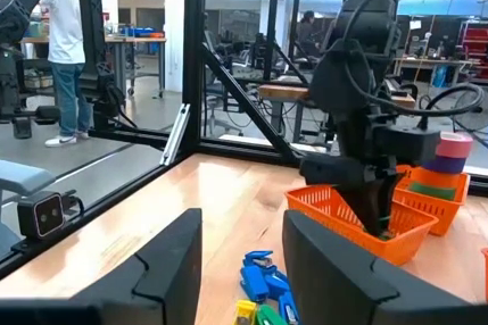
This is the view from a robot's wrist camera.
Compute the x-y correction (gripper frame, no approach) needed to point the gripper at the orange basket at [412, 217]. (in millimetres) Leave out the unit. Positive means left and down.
-244, 172
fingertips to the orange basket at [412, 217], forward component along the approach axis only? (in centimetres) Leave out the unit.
32.4
